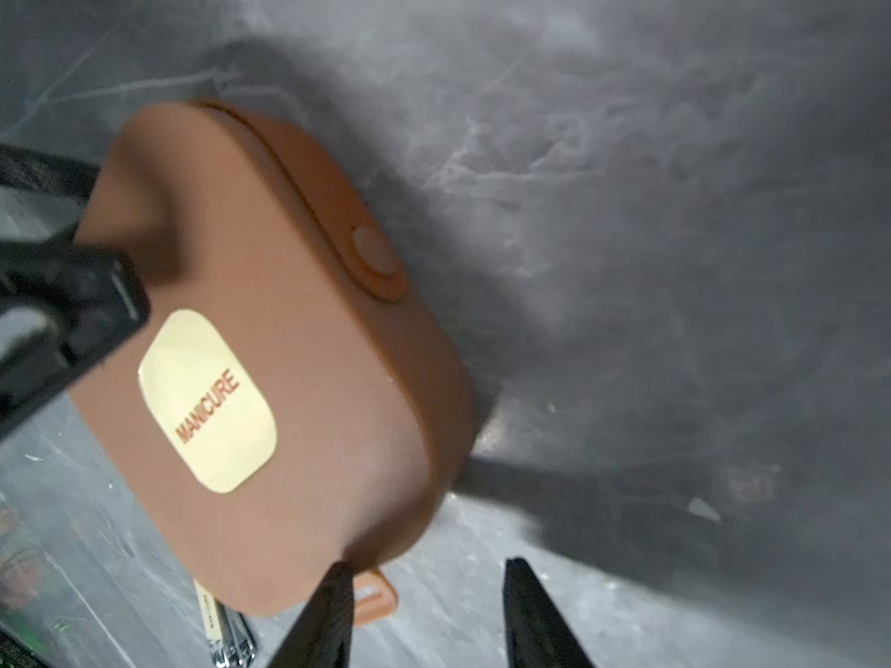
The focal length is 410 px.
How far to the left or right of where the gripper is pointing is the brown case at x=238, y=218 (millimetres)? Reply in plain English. Measured sideways from the fingers, the position of the brown case at x=238, y=218 is 35 mm to the left.
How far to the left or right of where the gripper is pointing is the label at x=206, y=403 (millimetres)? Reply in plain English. Measured sideways from the fingers, the position of the label at x=206, y=403 is 51 mm to the left.
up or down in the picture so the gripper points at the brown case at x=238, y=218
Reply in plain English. In the camera picture, the jaws need to travel toward the brown case at x=238, y=218 by going up.
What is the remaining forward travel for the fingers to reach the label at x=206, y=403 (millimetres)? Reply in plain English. Looking down the gripper's axis, the fingertips are behind the label at x=206, y=403 by 21 mm.
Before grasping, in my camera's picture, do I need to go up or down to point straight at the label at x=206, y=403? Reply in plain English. In image space, the end effector points at the label at x=206, y=403 after moving up.
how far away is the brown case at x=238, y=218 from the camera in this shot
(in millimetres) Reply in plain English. The brown case at x=238, y=218 has a depth from the camera of 82 mm.
